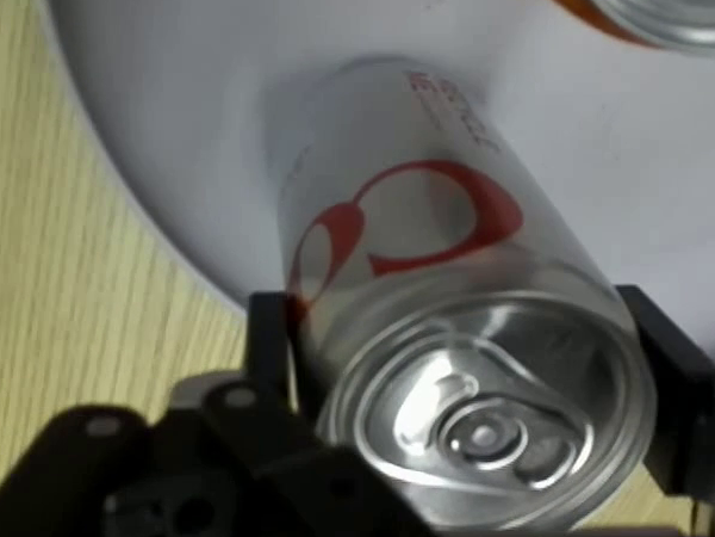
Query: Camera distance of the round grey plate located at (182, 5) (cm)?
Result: Roughly 19.7 centimetres from the viewpoint.
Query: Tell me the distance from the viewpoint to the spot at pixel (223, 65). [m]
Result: Somewhere near 0.206 metres.
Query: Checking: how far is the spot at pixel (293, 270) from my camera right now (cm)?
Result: 16.7 centimetres from the camera.
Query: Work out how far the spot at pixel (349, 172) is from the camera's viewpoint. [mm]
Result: Looks like 173 millimetres.
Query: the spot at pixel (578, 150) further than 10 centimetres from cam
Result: yes
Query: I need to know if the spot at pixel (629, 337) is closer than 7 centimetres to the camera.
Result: no
